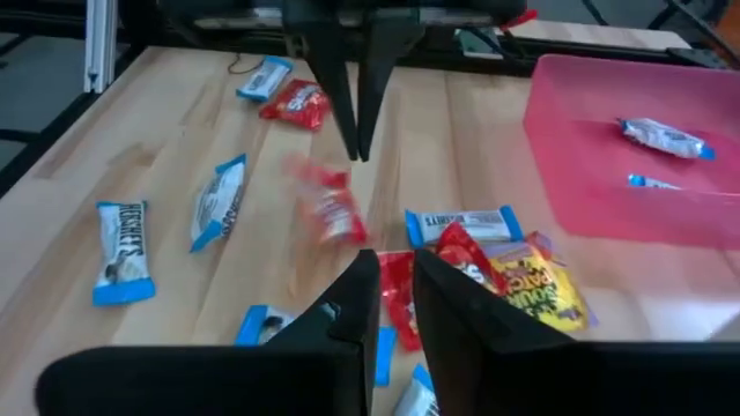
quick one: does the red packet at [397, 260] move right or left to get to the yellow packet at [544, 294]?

Right.

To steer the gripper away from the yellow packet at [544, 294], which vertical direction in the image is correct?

Up.

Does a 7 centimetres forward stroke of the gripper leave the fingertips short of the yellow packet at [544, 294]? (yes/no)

Yes.

